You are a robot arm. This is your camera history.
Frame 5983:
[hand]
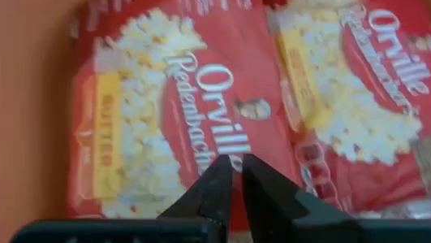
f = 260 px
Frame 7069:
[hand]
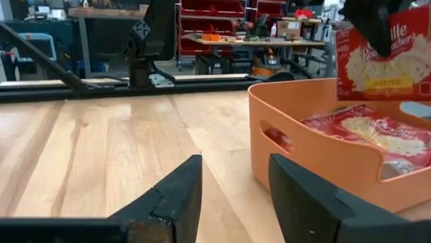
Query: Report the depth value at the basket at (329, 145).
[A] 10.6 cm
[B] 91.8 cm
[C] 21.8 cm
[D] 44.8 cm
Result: C
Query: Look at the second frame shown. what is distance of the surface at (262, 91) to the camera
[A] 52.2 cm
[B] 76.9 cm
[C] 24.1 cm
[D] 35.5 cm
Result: D
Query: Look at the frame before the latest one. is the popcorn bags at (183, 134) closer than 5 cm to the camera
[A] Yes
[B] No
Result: B
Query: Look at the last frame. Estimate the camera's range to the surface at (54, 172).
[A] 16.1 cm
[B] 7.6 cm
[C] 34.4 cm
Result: C
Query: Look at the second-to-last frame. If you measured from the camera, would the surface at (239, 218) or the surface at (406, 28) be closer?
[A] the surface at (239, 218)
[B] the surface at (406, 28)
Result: A
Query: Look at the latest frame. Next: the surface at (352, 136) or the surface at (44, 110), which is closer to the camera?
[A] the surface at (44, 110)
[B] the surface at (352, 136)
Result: B
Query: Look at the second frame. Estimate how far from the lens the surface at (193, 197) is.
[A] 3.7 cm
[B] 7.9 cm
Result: B
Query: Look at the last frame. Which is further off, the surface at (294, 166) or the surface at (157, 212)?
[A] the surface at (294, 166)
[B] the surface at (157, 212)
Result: A
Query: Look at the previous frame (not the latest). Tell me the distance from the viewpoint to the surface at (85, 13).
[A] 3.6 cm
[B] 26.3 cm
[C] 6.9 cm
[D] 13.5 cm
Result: D
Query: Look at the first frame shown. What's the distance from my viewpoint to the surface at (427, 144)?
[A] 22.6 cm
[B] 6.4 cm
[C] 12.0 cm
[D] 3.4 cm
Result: C
